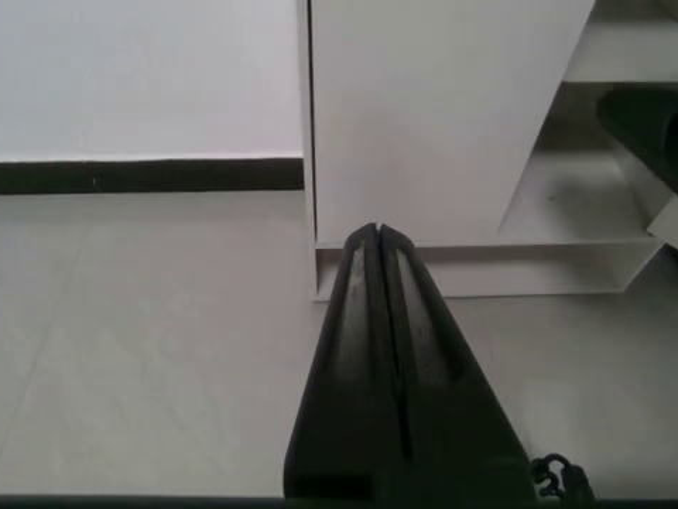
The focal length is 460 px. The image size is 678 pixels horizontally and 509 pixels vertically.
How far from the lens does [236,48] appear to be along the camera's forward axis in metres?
0.60

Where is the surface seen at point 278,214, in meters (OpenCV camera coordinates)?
(-0.096, -0.063, 0.726)

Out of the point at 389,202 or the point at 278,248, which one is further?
the point at 278,248

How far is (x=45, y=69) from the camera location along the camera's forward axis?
1.983 ft

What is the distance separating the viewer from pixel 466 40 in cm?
36.8

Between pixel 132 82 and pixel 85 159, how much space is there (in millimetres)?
160

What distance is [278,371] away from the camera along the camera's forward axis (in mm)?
582

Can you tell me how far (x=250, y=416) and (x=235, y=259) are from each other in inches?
9.14

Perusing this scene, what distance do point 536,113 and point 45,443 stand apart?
63.4cm

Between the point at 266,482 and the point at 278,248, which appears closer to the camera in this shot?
the point at 266,482

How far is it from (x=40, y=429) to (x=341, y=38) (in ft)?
1.78

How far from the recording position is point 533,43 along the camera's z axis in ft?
1.22

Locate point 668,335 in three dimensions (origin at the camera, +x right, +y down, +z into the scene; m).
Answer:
(0.464, 0.115, 0.640)

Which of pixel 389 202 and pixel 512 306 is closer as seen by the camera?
pixel 389 202

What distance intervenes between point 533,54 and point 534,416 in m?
0.42

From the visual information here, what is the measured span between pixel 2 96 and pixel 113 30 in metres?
0.20

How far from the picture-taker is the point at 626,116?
0.35 meters

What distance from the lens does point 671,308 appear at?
26.30 inches

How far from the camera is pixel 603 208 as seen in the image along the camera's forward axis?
59.1 cm

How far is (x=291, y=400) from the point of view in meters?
0.56

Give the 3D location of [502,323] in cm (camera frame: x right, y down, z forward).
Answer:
(22.7, 9.6, 64.0)
